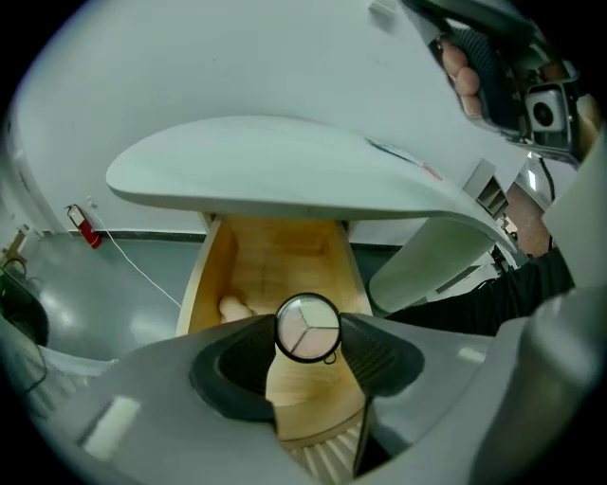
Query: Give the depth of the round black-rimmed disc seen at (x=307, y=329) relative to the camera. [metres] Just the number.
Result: 0.086
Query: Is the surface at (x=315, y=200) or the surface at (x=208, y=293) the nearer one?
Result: surface at (x=315, y=200)
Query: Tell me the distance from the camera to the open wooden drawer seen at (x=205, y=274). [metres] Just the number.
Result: 0.160
